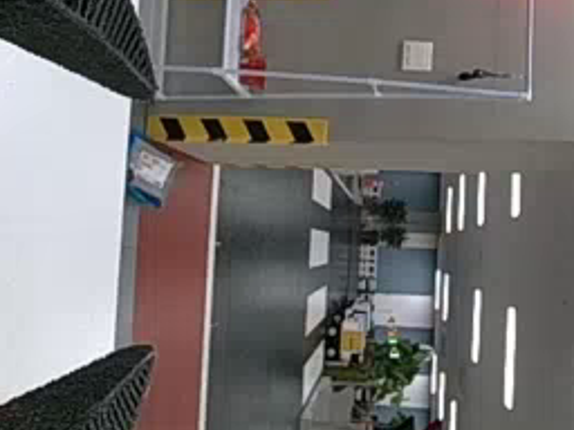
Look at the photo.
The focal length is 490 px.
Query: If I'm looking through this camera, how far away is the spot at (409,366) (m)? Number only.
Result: 8.853
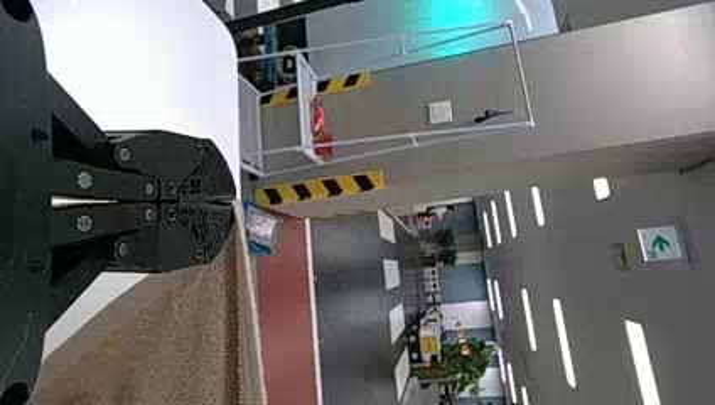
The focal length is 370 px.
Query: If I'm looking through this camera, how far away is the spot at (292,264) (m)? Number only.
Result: 2.751
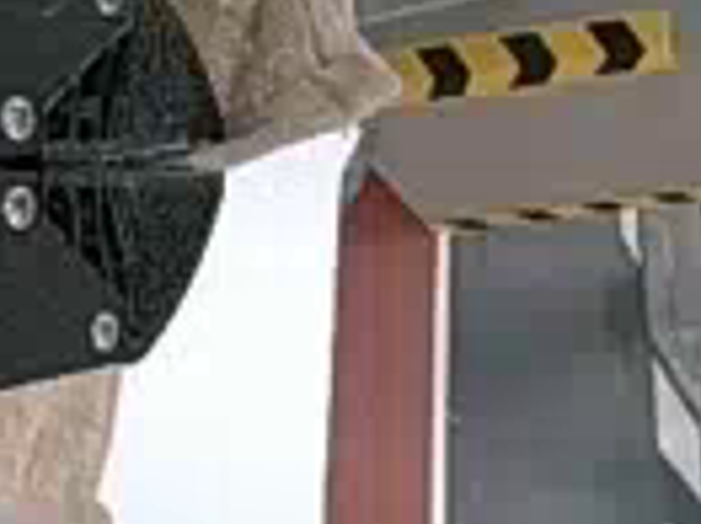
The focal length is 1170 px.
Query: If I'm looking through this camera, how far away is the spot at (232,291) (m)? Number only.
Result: 0.513
